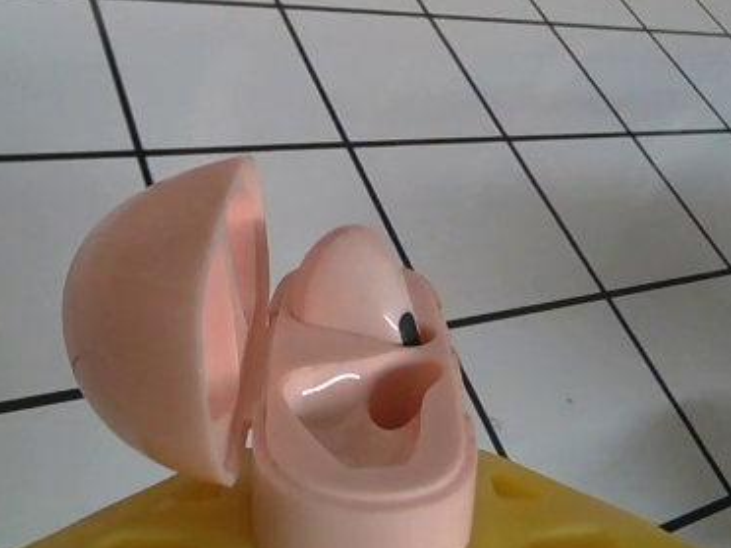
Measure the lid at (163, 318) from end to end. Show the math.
True size: about 2.8 cm
Edge pixels: (152, 458), (175, 178)
Size in pixels = sqrt((175 - 152)^2 + (458 - 178)^2) = 281 px
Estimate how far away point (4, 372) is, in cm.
24.2
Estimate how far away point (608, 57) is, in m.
0.517
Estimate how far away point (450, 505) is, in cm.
6.3
